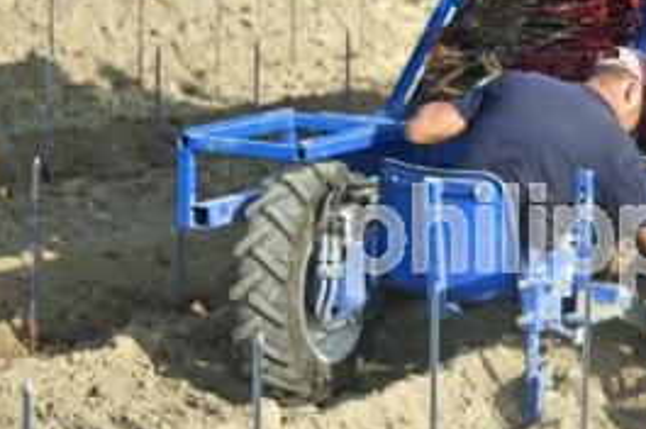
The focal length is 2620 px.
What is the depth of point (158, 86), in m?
11.367
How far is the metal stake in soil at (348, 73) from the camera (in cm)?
1187.9
